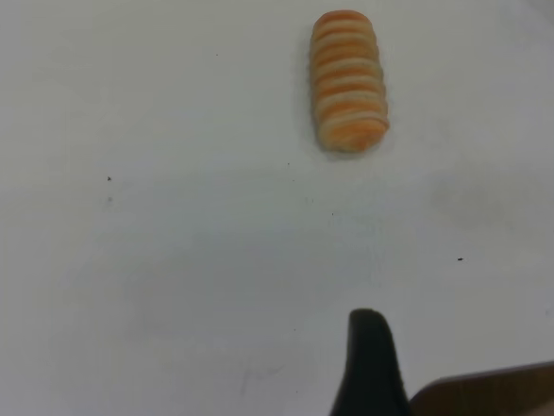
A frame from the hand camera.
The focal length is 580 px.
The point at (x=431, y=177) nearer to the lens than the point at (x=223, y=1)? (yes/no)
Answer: Yes.
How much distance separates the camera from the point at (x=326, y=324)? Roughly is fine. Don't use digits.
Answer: Seventeen inches.
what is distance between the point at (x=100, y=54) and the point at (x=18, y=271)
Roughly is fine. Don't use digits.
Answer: Nine inches.
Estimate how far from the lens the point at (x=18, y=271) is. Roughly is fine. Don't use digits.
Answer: Eighteen inches.
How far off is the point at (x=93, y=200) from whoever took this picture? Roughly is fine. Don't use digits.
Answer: Nineteen inches.
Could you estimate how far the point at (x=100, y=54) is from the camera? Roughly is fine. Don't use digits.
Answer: Twenty-two inches.
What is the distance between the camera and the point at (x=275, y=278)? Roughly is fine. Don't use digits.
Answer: Eighteen inches.
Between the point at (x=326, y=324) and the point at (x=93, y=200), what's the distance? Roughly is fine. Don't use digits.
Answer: Nine inches.
